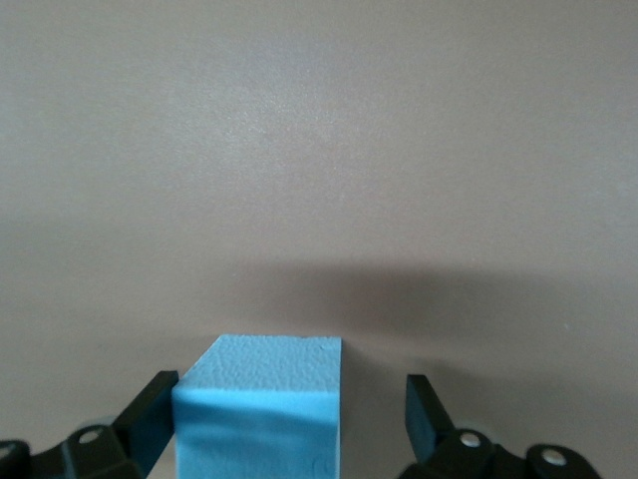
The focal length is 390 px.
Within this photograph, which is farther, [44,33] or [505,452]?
[44,33]

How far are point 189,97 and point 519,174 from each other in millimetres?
161

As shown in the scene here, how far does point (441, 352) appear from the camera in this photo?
0.619ft

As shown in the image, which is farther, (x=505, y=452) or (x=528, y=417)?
(x=528, y=417)

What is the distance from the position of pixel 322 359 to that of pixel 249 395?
3.9 centimetres

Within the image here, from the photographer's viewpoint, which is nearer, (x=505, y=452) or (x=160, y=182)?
(x=505, y=452)

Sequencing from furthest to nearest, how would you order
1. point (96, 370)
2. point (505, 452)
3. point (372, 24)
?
point (96, 370) → point (372, 24) → point (505, 452)

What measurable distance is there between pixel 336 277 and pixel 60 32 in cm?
17.9

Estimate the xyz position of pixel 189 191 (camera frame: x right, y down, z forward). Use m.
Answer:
(-0.065, -0.024, 0.189)

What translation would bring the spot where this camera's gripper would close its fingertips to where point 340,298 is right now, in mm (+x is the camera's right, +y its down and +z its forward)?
(20, -31, 25)

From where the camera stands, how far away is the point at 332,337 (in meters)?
0.191

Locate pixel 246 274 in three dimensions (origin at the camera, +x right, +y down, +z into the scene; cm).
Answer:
(-3.7, 1.7, 19.1)

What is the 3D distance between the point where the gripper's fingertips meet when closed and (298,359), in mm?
9

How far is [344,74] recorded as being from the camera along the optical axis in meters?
0.181

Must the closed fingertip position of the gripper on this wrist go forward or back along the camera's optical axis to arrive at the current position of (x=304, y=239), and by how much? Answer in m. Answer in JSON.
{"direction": "forward", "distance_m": 0.024}

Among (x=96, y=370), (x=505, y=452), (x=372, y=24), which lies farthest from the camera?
(x=96, y=370)

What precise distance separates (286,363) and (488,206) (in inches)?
4.63

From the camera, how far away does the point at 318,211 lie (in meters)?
0.186

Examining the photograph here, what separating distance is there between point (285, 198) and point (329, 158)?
28 mm

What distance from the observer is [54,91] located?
188mm

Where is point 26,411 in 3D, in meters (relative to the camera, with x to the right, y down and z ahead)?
(-0.156, 0.090, 0.202)

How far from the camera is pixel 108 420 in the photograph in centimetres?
20.1

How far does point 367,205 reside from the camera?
7.28 inches

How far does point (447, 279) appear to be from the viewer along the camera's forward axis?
18.6cm

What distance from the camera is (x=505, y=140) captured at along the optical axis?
0.179 metres

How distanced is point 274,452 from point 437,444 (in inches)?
2.31

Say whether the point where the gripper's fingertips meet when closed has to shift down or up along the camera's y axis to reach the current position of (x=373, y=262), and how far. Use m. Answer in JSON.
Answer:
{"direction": "up", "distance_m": 0.049}
